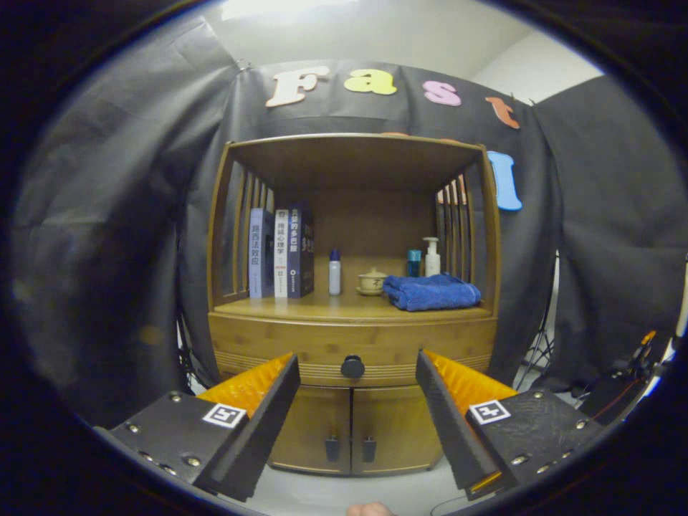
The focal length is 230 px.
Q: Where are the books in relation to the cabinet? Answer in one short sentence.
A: The books stand on the cabinet's open shelf, at its left end.
Q: Am I right that the cabinet at (355, 336) is closer to the camera than the deep blue towel at (432, 292), or not?
A: Yes
Q: Going by depth from the camera, is the point at (269, 178) the nearer one relative to the black round knob at (353, 366)?
A: No
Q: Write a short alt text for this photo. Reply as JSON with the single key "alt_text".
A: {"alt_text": "Fisheye view of two gripper jaws in front of a wooden cabinet, with colourful letters on the dark backdrop behind it."}
Q: For this image, is the camera closer to the point at (258, 178) or not, when compared with the point at (384, 352)?
A: No
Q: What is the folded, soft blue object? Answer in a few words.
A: A blue towel
Q: Find the depth of the point at (320, 385). In inches, please. Round it.
A: 14 inches
